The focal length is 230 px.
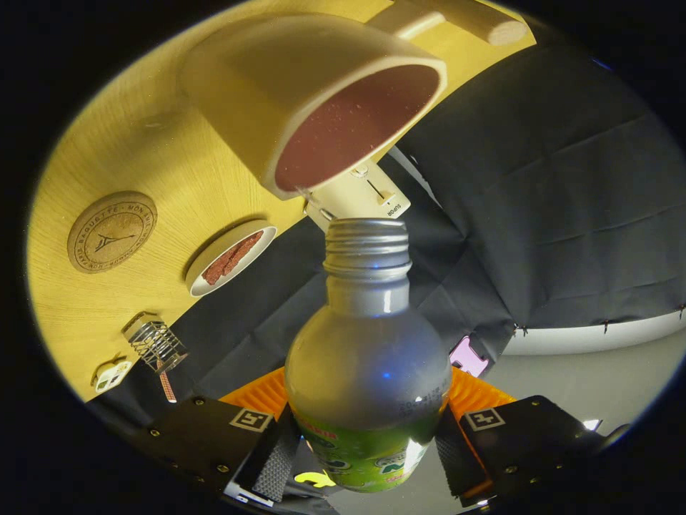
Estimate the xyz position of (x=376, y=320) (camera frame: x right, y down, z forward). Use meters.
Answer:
(0.011, 0.024, 0.074)

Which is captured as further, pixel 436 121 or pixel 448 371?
pixel 436 121

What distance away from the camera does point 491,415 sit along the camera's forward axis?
0.05 meters

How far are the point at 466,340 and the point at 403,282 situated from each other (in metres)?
1.06

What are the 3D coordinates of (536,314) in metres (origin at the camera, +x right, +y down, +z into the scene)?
(1.049, 0.348, 0.921)

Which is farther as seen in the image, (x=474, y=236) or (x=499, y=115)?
(x=474, y=236)

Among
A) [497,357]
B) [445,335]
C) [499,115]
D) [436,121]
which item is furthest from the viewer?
[497,357]

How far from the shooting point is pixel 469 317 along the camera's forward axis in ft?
2.98

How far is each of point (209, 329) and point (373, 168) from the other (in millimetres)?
607

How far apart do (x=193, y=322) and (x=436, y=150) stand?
1.01 meters

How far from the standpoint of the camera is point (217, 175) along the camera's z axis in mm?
189

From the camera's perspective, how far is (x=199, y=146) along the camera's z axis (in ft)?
0.45

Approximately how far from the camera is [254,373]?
0.56 meters

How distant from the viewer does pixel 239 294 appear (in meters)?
0.59

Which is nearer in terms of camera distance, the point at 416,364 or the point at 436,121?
the point at 416,364

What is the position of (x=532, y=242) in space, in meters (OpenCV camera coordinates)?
(0.760, -0.083, 0.718)

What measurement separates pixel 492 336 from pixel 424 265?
658 millimetres

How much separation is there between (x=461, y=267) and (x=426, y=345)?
971mm

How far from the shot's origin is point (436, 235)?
0.89 metres

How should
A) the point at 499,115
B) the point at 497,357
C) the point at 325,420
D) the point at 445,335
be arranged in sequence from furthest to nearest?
1. the point at 497,357
2. the point at 445,335
3. the point at 499,115
4. the point at 325,420

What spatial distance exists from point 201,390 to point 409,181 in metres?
1.14

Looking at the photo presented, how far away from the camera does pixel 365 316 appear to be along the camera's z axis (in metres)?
0.07

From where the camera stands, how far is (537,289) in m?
0.83
